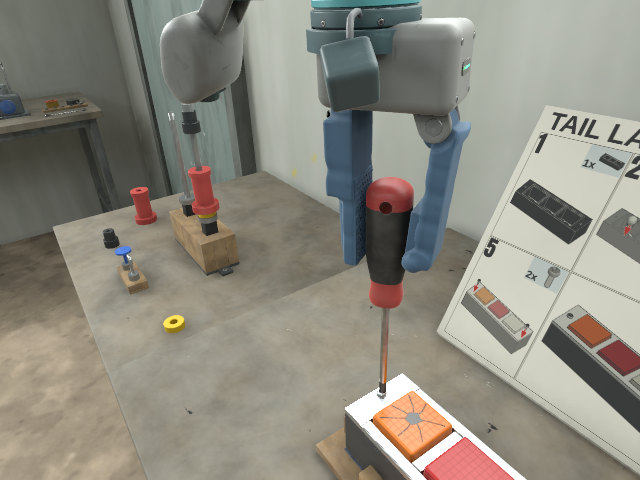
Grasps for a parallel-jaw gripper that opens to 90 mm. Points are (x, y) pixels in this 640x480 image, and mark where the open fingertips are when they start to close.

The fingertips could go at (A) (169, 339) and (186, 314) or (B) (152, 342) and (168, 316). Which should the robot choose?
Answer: A

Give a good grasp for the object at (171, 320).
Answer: [[157, 331], [191, 321]]

